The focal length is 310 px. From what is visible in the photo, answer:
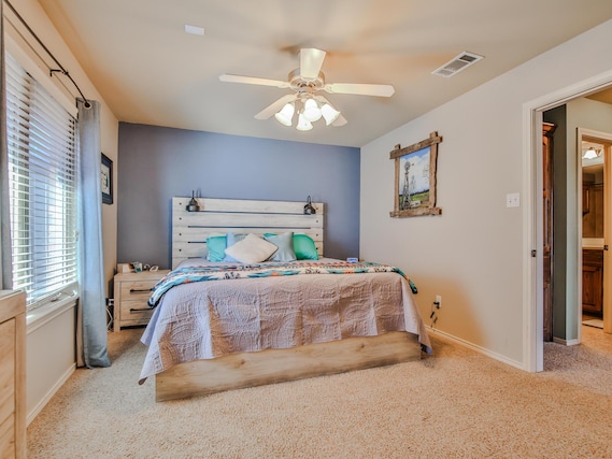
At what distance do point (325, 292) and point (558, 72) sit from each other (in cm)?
225

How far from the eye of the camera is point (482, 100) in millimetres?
2745

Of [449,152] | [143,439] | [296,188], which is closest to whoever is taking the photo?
[143,439]

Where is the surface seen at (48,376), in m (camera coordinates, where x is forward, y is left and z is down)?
(1.90, 1.58, 0.90)

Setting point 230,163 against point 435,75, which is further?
point 230,163

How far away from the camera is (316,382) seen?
2.15 m

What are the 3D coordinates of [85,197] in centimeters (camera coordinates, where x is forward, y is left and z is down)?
(231, 164, -24)

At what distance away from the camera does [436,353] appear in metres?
2.69

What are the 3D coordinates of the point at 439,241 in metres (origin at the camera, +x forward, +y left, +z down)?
(3.21, -1.37, 0.12)

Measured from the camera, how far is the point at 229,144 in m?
4.14

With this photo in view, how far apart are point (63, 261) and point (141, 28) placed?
167cm

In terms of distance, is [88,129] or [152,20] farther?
[88,129]

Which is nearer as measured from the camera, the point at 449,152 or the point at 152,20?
the point at 152,20

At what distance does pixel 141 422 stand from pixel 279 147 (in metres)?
3.51

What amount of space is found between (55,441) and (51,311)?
2.35 ft

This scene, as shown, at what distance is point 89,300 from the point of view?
2278 millimetres

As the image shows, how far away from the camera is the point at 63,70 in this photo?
2.07 meters

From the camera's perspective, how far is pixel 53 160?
2050 mm

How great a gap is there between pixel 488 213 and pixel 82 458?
10.2ft

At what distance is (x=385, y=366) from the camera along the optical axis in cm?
240

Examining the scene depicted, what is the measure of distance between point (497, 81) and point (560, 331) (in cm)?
242

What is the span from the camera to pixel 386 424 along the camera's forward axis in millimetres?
1687

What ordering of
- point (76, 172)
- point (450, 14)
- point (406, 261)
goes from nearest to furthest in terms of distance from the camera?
1. point (450, 14)
2. point (76, 172)
3. point (406, 261)
